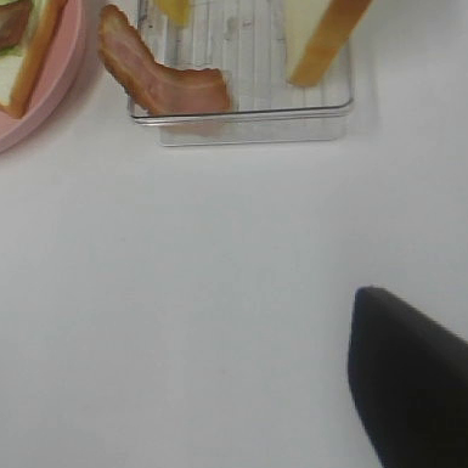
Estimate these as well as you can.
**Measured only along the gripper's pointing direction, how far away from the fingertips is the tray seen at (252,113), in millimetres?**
~240 millimetres

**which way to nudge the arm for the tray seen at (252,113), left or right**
right

